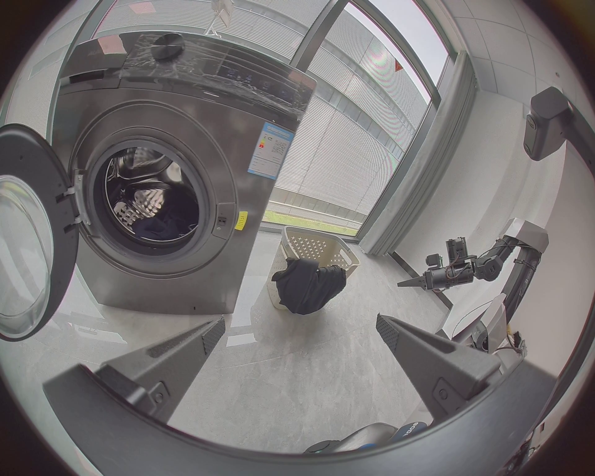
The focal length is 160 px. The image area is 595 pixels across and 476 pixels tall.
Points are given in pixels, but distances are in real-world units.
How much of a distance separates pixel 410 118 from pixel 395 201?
3.018ft

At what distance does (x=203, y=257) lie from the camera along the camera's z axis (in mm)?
414

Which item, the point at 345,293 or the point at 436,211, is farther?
the point at 436,211

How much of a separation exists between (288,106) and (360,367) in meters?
1.021

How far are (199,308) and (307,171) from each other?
112.4 cm

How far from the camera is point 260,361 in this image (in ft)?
1.705

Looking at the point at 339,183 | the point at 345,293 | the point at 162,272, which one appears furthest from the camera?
the point at 339,183

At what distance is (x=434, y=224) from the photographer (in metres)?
1.629

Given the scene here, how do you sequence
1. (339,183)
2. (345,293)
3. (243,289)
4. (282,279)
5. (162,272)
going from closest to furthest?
(162,272) < (282,279) < (243,289) < (345,293) < (339,183)

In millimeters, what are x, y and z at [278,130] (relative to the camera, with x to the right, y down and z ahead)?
(-38, -217, 289)

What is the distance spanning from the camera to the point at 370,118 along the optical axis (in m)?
1.077

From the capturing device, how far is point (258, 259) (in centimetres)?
101.1

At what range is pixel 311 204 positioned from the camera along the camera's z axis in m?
1.412

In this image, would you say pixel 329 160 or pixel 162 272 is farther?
pixel 329 160

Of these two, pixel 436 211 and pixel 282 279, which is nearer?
pixel 282 279

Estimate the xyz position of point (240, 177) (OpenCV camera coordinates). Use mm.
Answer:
(-123, -129, 321)

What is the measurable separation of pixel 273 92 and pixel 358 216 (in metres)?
1.731

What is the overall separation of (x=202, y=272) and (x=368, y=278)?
1358mm

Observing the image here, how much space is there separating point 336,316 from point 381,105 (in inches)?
65.81

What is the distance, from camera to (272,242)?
123.1 centimetres

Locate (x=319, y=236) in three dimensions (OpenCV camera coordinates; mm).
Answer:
(121, -7, 871)

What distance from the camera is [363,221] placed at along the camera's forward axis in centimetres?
187.5

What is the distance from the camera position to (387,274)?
160.2 centimetres
